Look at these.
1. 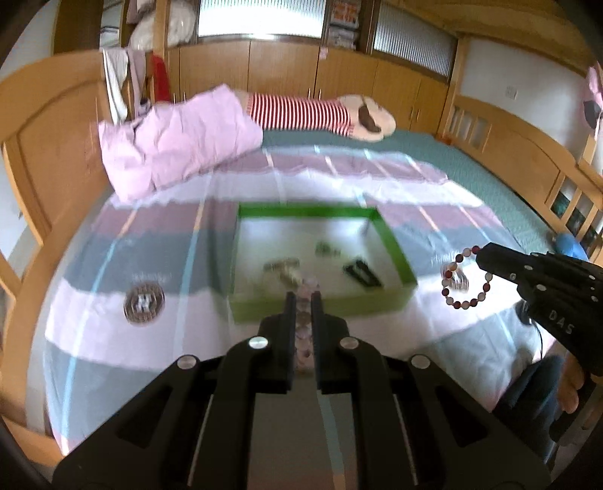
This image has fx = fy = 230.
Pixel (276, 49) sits 36.5 inches from the camera.
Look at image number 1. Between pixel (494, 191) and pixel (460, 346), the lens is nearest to pixel (460, 346).
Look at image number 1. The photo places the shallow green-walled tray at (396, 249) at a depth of 15.0 inches.
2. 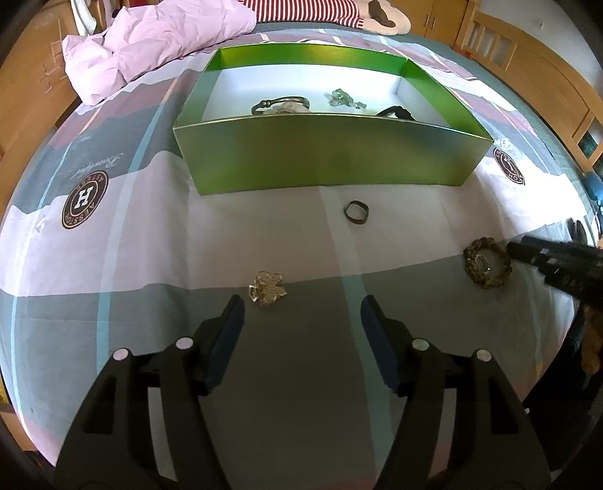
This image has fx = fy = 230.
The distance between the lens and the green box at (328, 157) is 6.5 inches.
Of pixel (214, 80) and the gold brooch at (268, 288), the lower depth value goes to the gold brooch at (268, 288).
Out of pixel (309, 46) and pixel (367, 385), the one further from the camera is pixel (309, 46).
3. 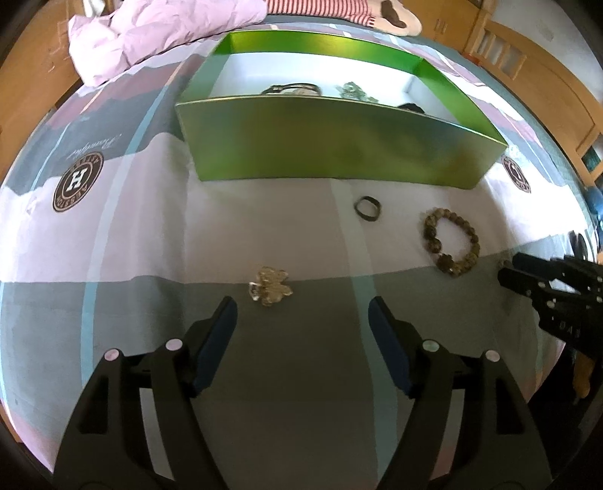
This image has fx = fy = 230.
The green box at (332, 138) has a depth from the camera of 5.6 inches.
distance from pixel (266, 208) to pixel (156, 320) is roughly 4.1 inches
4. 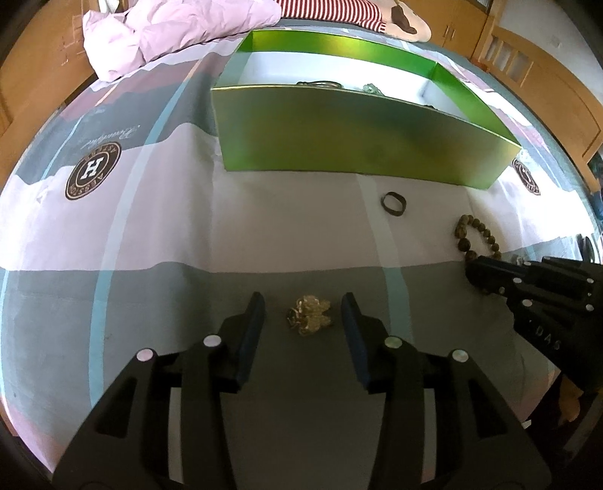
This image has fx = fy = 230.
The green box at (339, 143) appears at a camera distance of 5.9 inches.
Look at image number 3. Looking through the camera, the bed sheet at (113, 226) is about 5.5 inches away.
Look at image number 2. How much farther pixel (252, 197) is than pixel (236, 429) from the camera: 3.2 inches.
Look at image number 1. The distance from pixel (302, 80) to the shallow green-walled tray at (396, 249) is 45.8 inches.
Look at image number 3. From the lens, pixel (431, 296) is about 5.7 inches away.
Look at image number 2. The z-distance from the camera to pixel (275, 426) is 4.2 inches.
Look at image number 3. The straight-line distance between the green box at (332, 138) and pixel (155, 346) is 6.7 inches.
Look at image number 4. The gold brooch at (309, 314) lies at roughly 4.5 inches from the camera.
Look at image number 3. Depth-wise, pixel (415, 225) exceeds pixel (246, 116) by 2.0 inches.
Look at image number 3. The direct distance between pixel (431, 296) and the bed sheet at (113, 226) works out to 9.8 inches.
